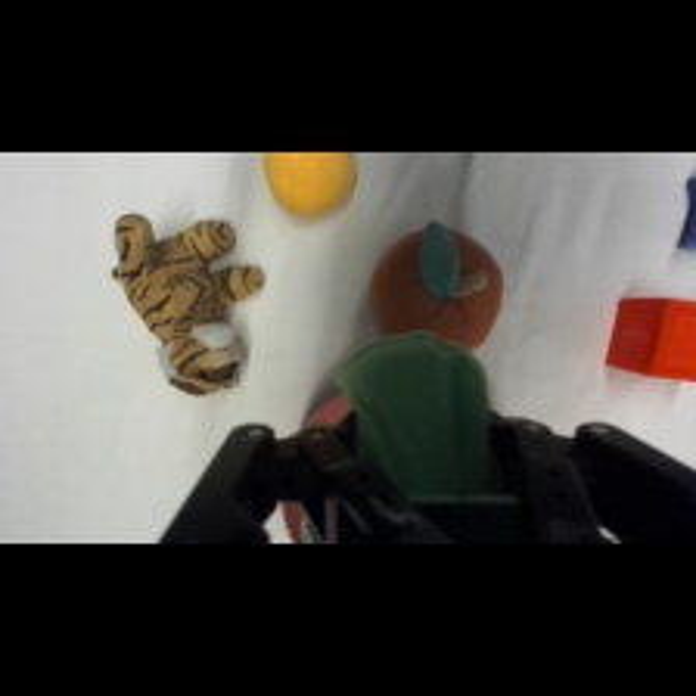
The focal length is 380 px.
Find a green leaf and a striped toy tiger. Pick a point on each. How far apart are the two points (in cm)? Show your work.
Green leaf: at (439, 290), depth: about 24.3 cm
Striped toy tiger: at (184, 299), depth: about 25.5 cm
Offset across the image: about 17.0 cm
Depth offset = 25.5 - 24.3 = 1.2 cm
Total distance = sqrt(offset across the image^2 + depth offset^2) = sqrt(17.0^2 + 1.2^2) = 17.0 cm
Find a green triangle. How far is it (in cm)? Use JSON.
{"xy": [421, 411], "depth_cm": 13.1}
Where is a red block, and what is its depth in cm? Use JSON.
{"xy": [654, 337], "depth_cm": 27.1}
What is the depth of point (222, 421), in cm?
33.9
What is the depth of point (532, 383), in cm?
32.1
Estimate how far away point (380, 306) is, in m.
0.27
